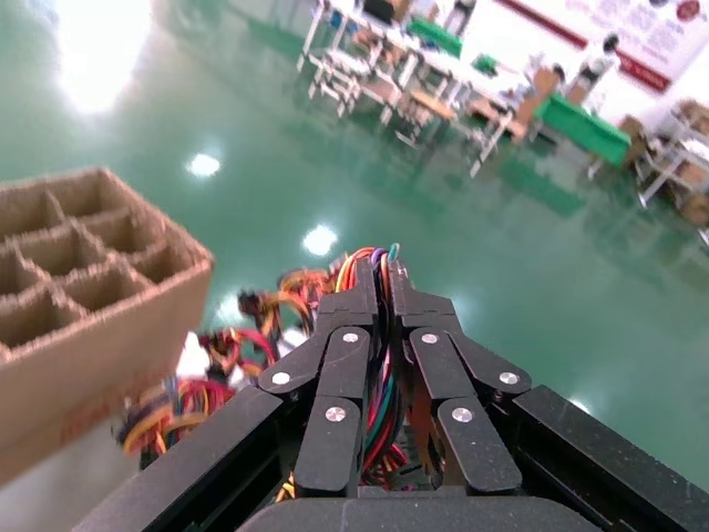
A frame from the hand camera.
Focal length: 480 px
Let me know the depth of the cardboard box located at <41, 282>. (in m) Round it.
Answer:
0.6 m
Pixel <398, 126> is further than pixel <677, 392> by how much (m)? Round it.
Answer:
1.7 m
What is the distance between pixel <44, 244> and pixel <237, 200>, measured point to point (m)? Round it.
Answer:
2.1 m
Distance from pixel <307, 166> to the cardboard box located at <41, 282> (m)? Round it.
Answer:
2.9 m
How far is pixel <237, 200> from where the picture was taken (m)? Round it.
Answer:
2.7 m
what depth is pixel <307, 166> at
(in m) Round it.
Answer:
3.4 m
